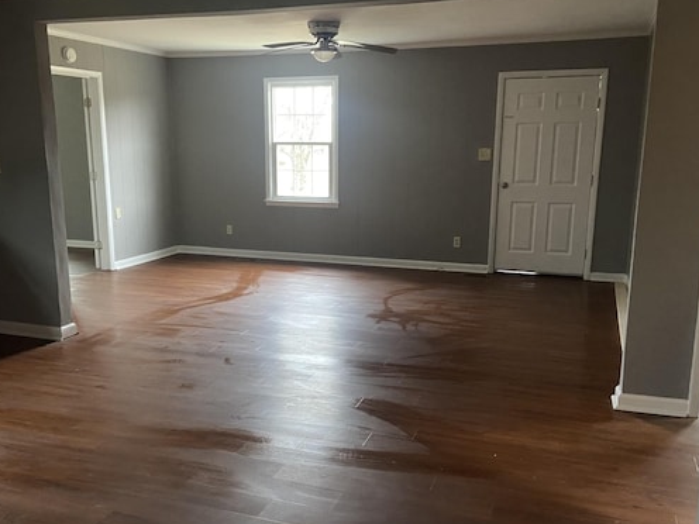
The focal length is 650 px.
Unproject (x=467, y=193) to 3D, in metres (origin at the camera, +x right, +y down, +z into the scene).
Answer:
(1.25, -0.73, 6.97)

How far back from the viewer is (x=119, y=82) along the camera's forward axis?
22.8 feet

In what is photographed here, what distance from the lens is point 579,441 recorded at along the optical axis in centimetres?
312

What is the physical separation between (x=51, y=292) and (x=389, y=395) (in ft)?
8.47

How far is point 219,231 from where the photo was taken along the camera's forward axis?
8021mm

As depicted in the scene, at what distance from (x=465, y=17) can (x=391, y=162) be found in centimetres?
215

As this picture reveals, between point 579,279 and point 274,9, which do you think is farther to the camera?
point 579,279

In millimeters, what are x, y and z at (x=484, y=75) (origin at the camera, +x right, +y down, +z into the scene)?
(1366, -1898, 6681)

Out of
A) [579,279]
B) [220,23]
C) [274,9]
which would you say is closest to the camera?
[274,9]

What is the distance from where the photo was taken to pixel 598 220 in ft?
21.6

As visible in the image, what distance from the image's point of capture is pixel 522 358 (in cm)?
430

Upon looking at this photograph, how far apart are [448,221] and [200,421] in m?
4.41

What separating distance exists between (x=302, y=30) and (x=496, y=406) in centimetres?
391

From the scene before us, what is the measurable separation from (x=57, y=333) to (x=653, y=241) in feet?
12.8

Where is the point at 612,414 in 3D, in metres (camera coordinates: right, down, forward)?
(1.38, 0.80, 3.44)

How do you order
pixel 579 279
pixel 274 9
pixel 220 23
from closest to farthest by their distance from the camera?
pixel 274 9, pixel 220 23, pixel 579 279

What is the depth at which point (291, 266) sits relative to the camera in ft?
24.0

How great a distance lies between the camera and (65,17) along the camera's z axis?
4.13 m

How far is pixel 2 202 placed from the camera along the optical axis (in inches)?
179

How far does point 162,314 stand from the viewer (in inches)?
207

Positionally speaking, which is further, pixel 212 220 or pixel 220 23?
pixel 212 220

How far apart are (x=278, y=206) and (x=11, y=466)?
5206mm

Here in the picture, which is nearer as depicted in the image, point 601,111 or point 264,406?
point 264,406
